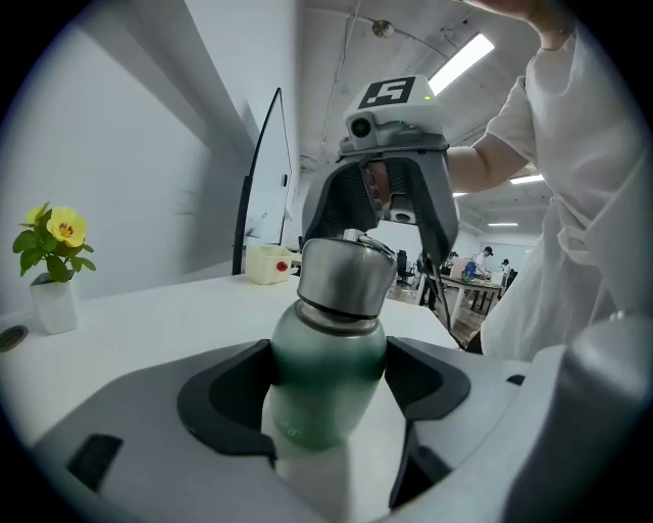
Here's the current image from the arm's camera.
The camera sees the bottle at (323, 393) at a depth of 7.4 centimeters.
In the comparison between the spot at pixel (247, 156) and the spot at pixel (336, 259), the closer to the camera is the spot at pixel (336, 259).
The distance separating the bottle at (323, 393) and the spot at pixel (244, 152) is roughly 134.6 centimeters.
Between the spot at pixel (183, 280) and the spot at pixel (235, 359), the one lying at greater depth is the spot at pixel (183, 280).
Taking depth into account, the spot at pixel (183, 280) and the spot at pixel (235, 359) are 88.6 centimeters apart.
